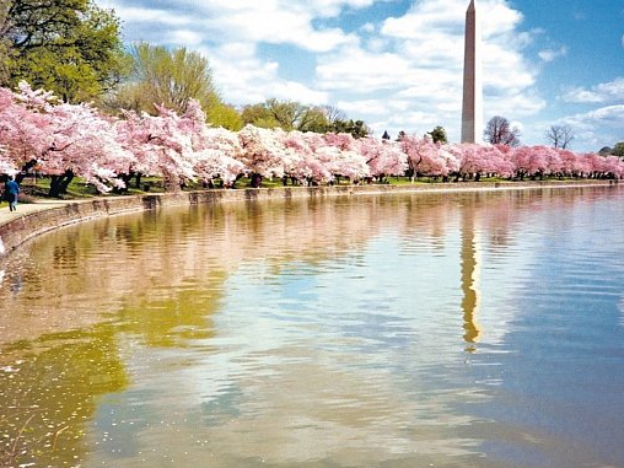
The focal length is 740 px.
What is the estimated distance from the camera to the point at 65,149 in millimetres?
41081

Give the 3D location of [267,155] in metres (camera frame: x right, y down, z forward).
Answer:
(-4.29, -7.50, 70.73)

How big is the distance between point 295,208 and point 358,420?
4086cm

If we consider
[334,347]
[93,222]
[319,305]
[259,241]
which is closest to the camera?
[334,347]

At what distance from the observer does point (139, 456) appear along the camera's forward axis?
262 inches

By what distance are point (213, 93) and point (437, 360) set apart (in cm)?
6380

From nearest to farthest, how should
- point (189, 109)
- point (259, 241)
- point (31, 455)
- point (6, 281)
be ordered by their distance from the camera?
point (31, 455)
point (6, 281)
point (259, 241)
point (189, 109)

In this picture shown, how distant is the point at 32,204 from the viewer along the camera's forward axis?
36.5m

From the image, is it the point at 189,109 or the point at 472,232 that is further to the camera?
the point at 189,109

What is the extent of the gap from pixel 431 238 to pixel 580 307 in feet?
44.4

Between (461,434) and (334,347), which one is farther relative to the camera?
(334,347)

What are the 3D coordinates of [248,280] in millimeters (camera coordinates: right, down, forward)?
(-1468, 1081, 17140)

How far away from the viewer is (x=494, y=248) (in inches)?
959

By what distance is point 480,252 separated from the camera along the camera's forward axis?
23247 mm

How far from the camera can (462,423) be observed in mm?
7648

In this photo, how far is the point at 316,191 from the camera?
7083 cm

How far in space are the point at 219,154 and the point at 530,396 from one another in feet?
175

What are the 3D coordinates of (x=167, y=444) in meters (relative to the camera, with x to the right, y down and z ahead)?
(-1.36, 1.98, 6.95)

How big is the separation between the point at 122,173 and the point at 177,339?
43997 millimetres

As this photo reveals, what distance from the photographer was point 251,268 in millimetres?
19201

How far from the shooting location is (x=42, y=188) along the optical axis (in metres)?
48.8

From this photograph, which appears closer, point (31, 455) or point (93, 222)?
point (31, 455)

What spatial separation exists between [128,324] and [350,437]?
20.3ft
